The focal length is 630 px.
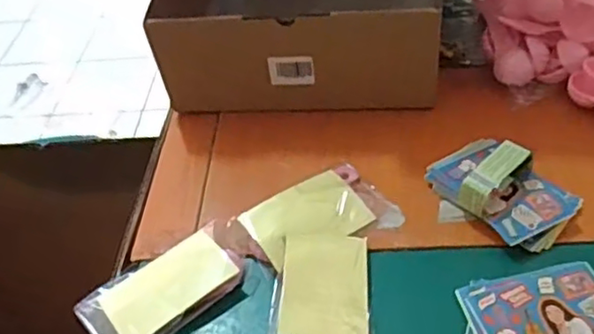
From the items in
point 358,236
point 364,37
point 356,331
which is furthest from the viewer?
point 364,37

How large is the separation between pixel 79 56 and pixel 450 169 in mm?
1948

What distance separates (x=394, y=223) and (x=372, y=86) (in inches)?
5.45

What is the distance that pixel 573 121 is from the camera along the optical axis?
21.82 inches

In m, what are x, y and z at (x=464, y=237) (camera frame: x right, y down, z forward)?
(0.126, 0.053, 0.475)

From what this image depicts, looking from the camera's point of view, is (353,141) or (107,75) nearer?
(353,141)

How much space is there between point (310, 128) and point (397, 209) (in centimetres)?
13.1

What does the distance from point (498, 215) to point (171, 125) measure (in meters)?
0.316

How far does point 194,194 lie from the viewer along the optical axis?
54.4 cm

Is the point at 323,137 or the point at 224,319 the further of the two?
the point at 323,137

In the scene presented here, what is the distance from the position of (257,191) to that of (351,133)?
10.2 cm

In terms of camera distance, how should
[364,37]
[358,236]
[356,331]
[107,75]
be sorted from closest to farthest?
[356,331]
[358,236]
[364,37]
[107,75]

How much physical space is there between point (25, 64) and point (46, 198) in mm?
1456

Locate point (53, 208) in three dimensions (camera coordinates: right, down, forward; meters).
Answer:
(-0.372, 0.064, 0.964)

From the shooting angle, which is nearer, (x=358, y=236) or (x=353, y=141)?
(x=358, y=236)

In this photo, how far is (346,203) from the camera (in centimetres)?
49.9

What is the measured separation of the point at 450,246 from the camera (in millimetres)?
472

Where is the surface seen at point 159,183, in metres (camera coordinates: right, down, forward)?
(-0.121, 0.014, 0.558)

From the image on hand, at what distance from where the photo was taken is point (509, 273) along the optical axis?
0.446 metres

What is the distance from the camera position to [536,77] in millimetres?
582

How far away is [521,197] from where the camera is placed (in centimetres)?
47.3

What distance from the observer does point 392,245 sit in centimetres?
47.7

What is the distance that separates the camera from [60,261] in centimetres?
99.2
